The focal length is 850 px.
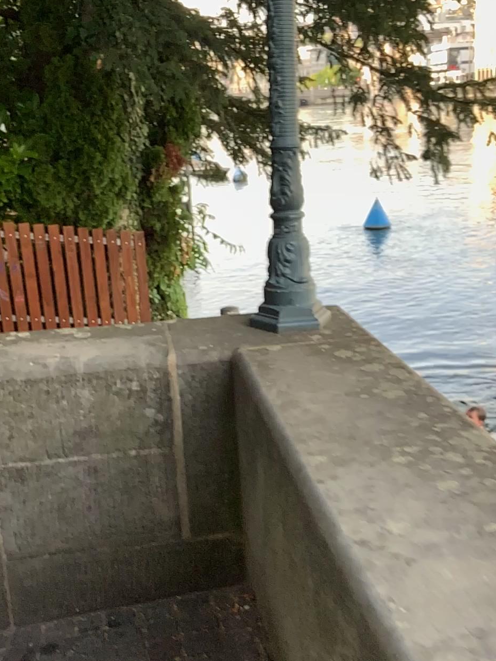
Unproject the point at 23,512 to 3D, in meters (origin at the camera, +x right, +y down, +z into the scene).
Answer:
(-0.68, 0.55, 2.54)

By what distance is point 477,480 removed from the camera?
1586mm

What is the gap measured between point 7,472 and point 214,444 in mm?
620

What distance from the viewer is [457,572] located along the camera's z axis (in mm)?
1305

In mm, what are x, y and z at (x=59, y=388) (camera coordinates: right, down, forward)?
(-550, 170, 2463)

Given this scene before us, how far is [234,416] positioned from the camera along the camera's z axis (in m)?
2.49

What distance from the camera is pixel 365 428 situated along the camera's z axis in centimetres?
186

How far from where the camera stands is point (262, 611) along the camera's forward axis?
91.3 inches

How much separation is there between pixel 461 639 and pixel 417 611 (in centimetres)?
8

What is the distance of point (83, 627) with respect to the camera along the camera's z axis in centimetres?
255

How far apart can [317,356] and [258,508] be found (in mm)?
452

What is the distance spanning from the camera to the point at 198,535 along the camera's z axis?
2.65 meters

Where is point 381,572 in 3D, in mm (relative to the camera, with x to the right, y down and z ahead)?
(207, 373, 1315)

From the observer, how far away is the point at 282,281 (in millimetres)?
2664

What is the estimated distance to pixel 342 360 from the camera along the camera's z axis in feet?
7.60
